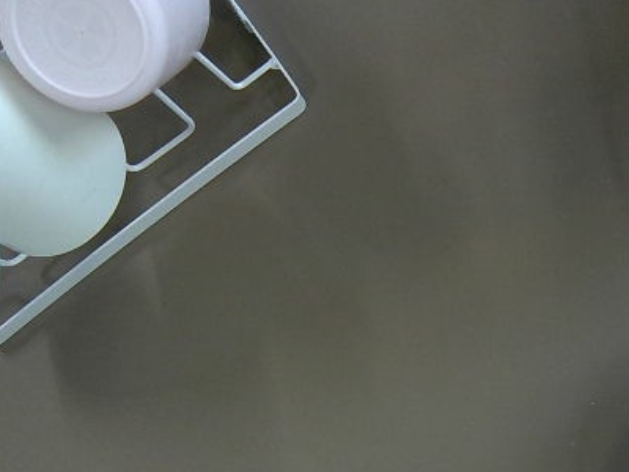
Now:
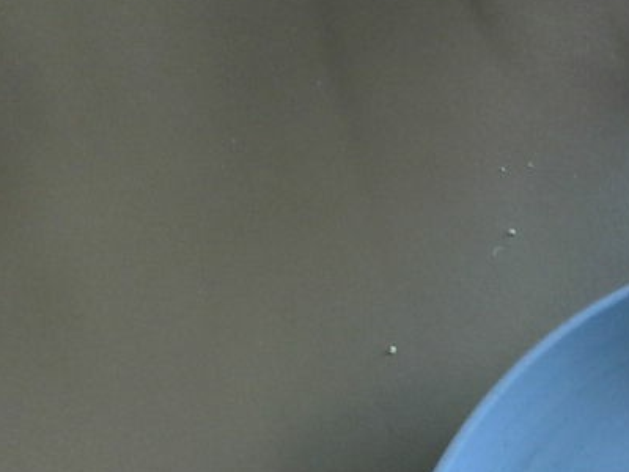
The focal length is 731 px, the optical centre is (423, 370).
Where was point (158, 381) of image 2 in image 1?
[531, 342]
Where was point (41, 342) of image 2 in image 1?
[477, 323]
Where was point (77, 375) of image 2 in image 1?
[494, 339]
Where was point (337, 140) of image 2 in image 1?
[617, 213]
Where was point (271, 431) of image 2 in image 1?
[585, 367]
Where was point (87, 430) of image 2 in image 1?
[500, 365]
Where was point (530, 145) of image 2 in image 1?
out of view
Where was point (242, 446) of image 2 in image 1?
[571, 373]
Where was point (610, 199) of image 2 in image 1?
out of view
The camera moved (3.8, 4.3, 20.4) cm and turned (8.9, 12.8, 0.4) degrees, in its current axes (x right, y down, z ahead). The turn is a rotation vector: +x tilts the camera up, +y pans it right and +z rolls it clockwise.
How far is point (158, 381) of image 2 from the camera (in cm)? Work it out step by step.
In image 1: (531, 342)
Lens distortion: small
With the camera's turn undone = (531, 342) rotated by (-8.9, -12.8, -0.4) degrees = (367, 456)
Disparity in x = 367 − 158 = 209 px
Pixels from centre = 367 − 423 = -56 px
Depth = (focal length × move right − pixels from centre × move ahead) / disparity = (731 × 3.8 − (-56) × 20.4) / 209 = (2777.8 − (-1142.4)) / 209 = 3920.2 / 209 = 18.8 cm
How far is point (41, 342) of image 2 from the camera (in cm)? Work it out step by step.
In image 1: (477, 323)
Lens distortion: small
With the camera's turn undone = (477, 323) rotated by (-8.9, -12.8, -0.4) degrees = (312, 438)
Disparity in x = 312 − 41 = 271 px
Pixels from centre = 312 − 423 = -111 px
Depth = (focal length × move right − pixels from centre × move ahead) / disparity = (731 × 3.8 − (-111) × 20.4) / 271 = (2777.8 − (-2264.4)) / 271 = 5042.2 / 271 = 18.6 cm
